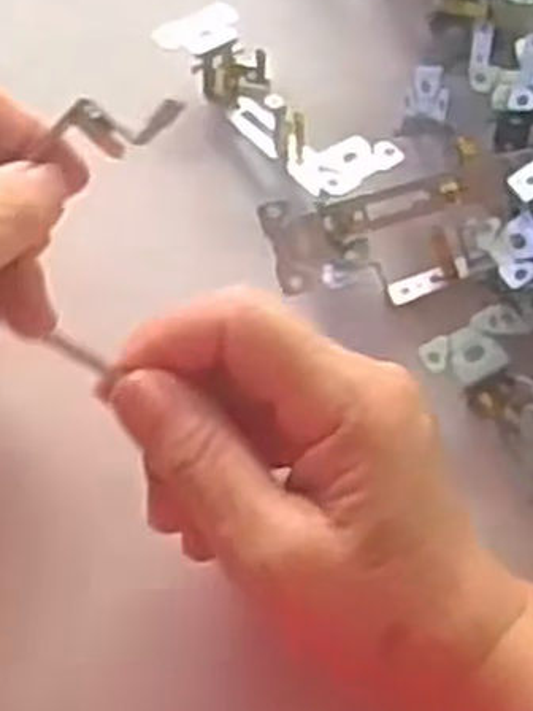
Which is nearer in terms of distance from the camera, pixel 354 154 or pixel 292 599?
pixel 292 599

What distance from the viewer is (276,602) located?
336 millimetres

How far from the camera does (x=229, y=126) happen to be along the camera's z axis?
474 mm

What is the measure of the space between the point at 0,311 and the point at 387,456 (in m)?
0.139

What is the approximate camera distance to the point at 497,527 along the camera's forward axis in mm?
417

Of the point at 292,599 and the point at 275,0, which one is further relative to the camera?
the point at 275,0

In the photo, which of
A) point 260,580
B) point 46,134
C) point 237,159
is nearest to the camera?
point 260,580

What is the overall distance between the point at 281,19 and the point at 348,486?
8.93 inches

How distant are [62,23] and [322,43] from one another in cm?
10.4

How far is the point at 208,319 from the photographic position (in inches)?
13.55

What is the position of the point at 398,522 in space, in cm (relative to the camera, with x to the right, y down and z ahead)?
(3.6, 4.4, 33.9)

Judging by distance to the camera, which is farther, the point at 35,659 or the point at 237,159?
the point at 237,159

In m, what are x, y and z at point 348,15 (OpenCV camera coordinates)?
(0.032, -0.135, 0.490)

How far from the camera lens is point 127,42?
491mm

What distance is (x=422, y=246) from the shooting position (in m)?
0.444

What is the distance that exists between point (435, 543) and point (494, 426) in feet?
0.301

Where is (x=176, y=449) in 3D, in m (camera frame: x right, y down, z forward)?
(-0.024, 0.025, 0.346)

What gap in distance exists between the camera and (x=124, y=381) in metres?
0.355

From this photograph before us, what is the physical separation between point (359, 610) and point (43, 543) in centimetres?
12.7

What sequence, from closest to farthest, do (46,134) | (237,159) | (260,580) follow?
(260,580), (46,134), (237,159)

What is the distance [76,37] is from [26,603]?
0.217 metres

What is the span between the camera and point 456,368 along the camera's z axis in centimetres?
41.4

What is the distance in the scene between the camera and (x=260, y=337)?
1.122 feet
